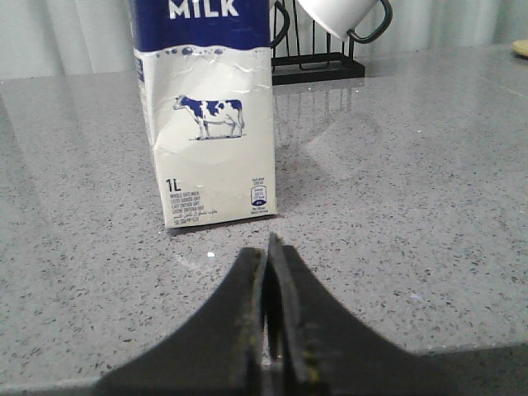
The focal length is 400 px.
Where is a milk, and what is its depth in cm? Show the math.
Position in the image: (202, 53)
Edges: (144, 114), (271, 109)
Span in the image = sqrt((271 - 144)^2 + (114 - 109)^2) = 127 px
Physical span ≈ 7.4 cm
Distance from the camera = focal length * physical span / span in the image = 400 * 7.4 / 127 = 23.3 cm
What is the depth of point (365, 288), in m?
0.21
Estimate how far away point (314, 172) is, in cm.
33.1
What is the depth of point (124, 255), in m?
0.25
